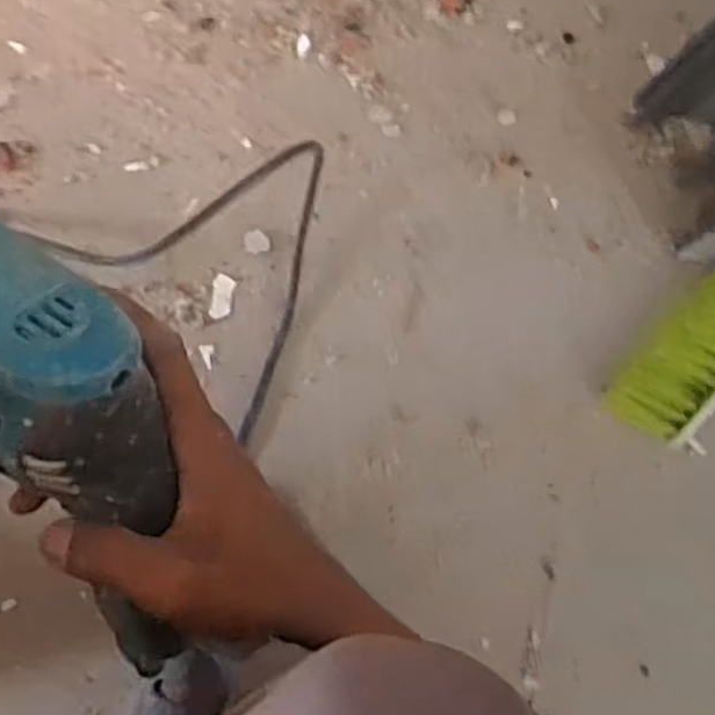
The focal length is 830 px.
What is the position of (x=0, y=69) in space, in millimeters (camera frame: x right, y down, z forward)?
(-260, -213, 615)

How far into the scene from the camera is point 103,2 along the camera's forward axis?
617 millimetres

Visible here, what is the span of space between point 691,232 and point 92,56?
0.478 meters

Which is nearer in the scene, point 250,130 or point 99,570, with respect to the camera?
point 99,570

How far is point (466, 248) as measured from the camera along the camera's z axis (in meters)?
0.644

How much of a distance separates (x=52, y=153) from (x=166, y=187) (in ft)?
0.276

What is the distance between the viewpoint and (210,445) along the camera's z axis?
1.122ft

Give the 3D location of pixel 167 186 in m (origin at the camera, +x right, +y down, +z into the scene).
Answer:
(-0.141, -0.129, 0.625)

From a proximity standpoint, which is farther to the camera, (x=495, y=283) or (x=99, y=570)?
(x=495, y=283)

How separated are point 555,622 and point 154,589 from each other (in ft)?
1.368

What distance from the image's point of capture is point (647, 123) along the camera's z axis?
64.6 cm

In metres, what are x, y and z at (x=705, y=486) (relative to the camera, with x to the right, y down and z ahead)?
(0.278, 0.102, 0.657)

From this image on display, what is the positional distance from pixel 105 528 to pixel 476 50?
46.8 cm

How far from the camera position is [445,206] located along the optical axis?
641 mm

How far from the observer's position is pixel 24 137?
0.616 metres

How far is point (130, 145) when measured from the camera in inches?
24.49

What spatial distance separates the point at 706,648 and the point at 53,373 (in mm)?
579

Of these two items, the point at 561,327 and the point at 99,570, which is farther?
the point at 561,327

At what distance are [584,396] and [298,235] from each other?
25.7cm

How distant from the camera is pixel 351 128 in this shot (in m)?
0.633

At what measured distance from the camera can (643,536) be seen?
0.662m
